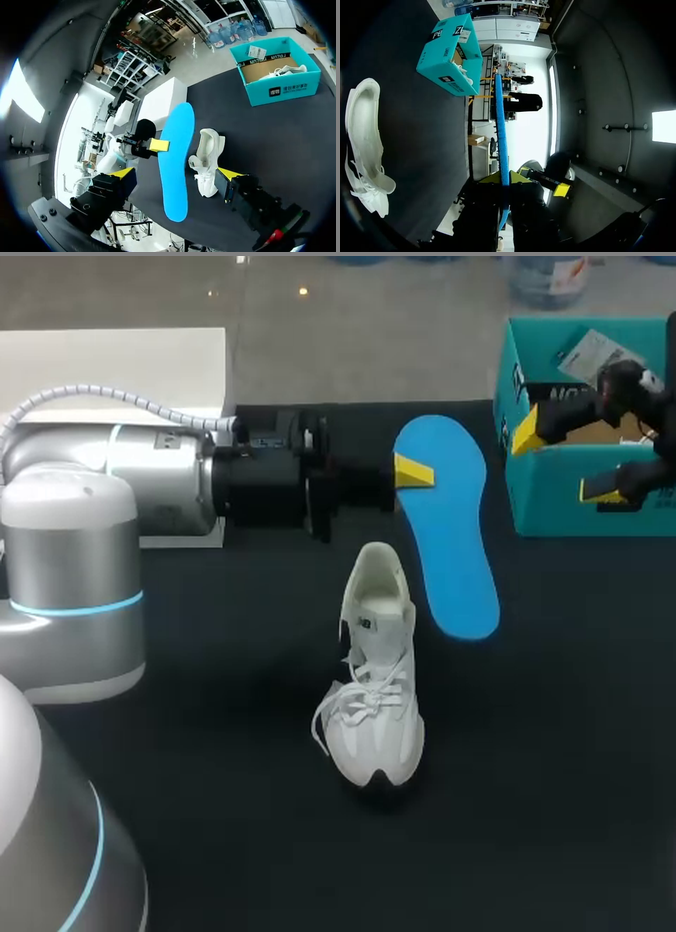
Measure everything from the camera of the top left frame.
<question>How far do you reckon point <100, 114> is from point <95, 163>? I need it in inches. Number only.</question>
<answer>77.8</answer>
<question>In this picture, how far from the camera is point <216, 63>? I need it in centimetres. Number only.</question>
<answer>177.0</answer>
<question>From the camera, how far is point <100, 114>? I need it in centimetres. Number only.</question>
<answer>368.3</answer>
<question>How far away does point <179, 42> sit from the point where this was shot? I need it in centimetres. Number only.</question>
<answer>356.3</answer>
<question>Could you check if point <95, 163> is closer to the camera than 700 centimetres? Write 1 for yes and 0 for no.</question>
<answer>1</answer>
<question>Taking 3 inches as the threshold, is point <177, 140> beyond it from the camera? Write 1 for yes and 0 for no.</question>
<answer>1</answer>
